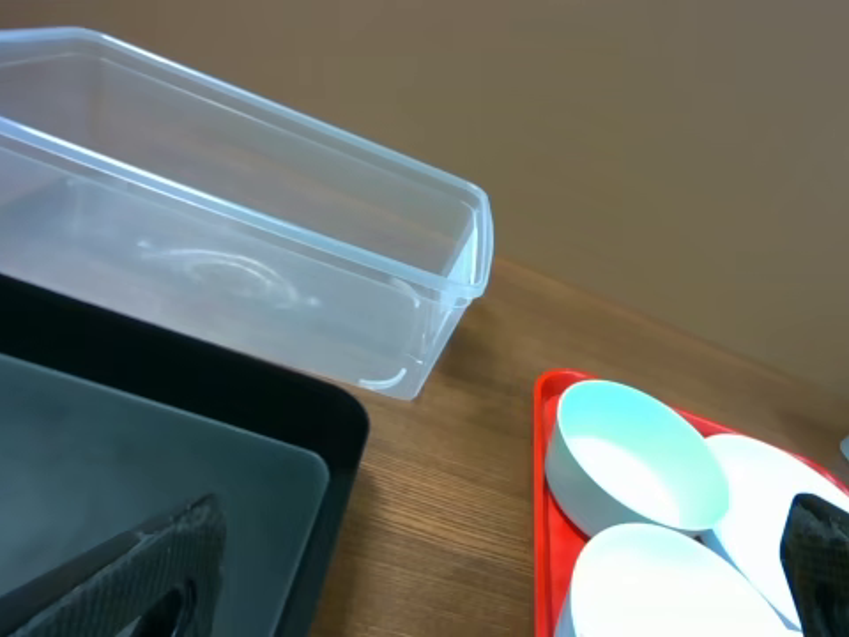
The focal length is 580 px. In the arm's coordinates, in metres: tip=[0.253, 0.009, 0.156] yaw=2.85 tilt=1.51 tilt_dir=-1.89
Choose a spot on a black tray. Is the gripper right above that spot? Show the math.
Black tray: at (16, 319)
Going straight down, the gripper lands: below the image
Offset right in the image ≈ -0.189 m
Offset up in the image ≈ 0.165 m
Image right, in the arm's axes = (cos(yaw), sin(yaw)) = (cos(2.85), sin(2.85)) = (-0.958, 0.287)
Image up, in the arm's axes = (-sin(yaw), cos(yaw)) = (-0.287, -0.958)
Move = offset right × image right + offset up × image up = -0.189 × (-0.958, 0.287) + 0.165 × (-0.287, -0.958) = (0.134, -0.212) m
New position = tip + move = (0.253, 0.009) + (0.134, -0.212) = (0.387, -0.203) m
Length of the move = √(0.134² + (-0.212)²) = 0.251 m
Lined up (within 0.02 m)? 0.251 ≥ 0.02, so no
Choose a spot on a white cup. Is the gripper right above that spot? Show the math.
White cup: at (634, 471)
Going straight down, the gripper lands: below the image
Offset right in the image ≈ 0.162 m
Offset up in the image ≈ 0.224 m
Image right, in the arm's axes = (cos(yaw), sin(yaw)) = (cos(2.85), sin(2.85)) = (-0.958, 0.287)
Image up, in the arm's axes = (-sin(yaw), cos(yaw)) = (-0.287, -0.958)
Move = offset right × image right + offset up × image up = 0.162 × (-0.958, 0.287) + 0.224 × (-0.287, -0.958) = (-0.219, -0.168) m
New position = tip + move = (0.253, 0.009) + (-0.219, -0.168) = (0.034, -0.159) m
Length of the move = √((-0.219)² + (-0.168)²) = 0.276 m
Lined up (within 0.02 m)? 0.276 ≥ 0.02, so no
